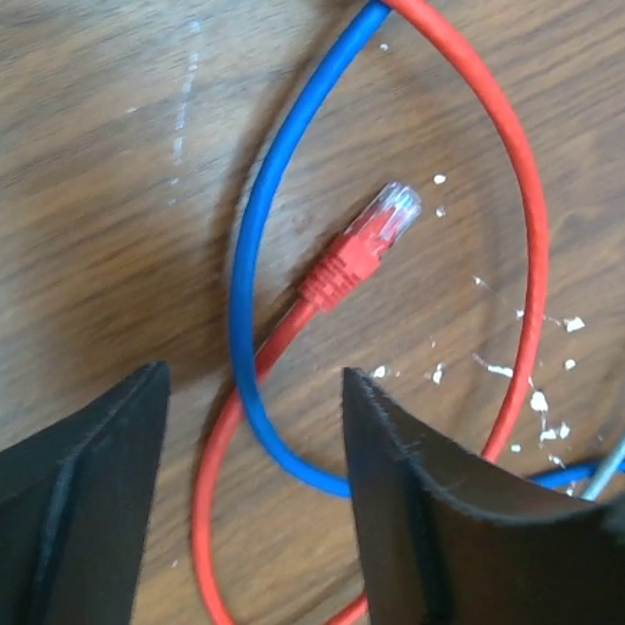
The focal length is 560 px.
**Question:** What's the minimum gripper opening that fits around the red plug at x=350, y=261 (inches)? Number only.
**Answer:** 0.6

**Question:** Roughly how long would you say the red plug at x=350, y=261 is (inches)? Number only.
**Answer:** 1.8

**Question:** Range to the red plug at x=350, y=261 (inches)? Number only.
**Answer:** 6.4

